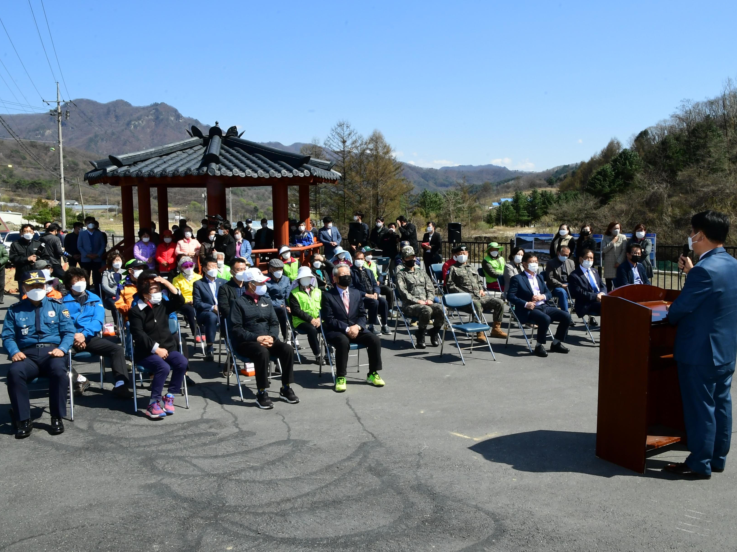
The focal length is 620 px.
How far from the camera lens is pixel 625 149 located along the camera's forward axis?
5014 centimetres

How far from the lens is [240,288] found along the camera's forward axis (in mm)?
8234

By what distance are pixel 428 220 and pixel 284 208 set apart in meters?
30.1

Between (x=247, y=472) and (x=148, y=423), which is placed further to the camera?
(x=148, y=423)

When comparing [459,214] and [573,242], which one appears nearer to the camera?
[573,242]

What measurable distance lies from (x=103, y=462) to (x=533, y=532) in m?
3.57

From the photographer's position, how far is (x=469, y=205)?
4447cm

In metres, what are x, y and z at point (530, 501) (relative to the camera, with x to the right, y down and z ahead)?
(1.16, 1.61, 4.43)

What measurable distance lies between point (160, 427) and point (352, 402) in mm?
2050

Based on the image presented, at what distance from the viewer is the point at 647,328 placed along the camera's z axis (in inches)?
184

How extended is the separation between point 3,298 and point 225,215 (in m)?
6.51

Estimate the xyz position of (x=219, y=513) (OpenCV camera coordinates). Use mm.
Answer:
(-1032, 1644, 4336)

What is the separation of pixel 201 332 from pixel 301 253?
4.19m

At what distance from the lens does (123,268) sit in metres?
10.8

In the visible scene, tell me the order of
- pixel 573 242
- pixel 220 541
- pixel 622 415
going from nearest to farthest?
pixel 220 541 < pixel 622 415 < pixel 573 242

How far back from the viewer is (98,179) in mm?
12070

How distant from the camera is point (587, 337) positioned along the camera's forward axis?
1041 centimetres

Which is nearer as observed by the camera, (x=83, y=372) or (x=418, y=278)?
(x=83, y=372)

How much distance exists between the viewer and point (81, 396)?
7330 mm

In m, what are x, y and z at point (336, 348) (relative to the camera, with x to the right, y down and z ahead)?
(-0.39, 0.90, 7.67)

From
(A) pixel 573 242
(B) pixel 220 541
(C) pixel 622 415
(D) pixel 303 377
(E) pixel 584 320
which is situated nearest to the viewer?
(B) pixel 220 541

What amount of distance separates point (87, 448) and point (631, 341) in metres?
4.78

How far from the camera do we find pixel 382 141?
3577 cm
